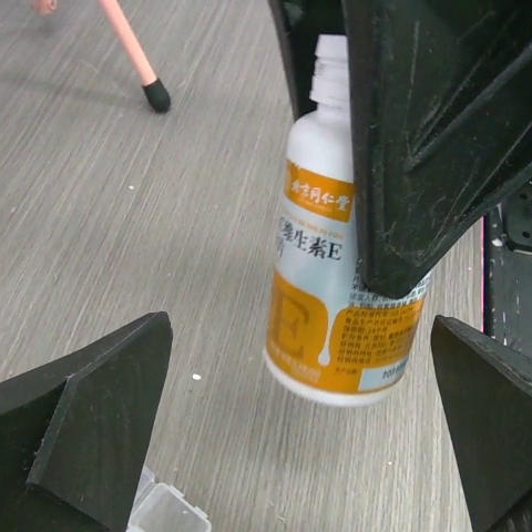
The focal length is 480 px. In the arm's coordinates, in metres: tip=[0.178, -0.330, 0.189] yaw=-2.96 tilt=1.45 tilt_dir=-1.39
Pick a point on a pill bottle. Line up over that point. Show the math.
Pill bottle: pixel (339, 329)
Spot straight below the gripper: (298, 326)
Offset right in the picture ~ 0.012 m
Offset up in the picture ~ -0.006 m
Picture right, in the arm's axes = (cos(yaw), sin(yaw)) = (cos(-2.96), sin(-2.96)) = (-0.984, -0.181)
Picture up, in the arm's axes = (-sin(yaw), cos(yaw)) = (0.181, -0.984)
Move = offset right * picture right + offset up * picture up = 0.012 * (-0.984, -0.181) + (-0.006) * (0.181, -0.984) = (-0.013, 0.004) m
New position = tip + move = (0.178, -0.330) + (-0.013, 0.004) = (0.165, -0.326) m
Length of the move = sqrt((-0.013)**2 + 0.004**2) = 0.014 m
Already lined up (within 0.02 m)? 0.014 < 0.02, so yes
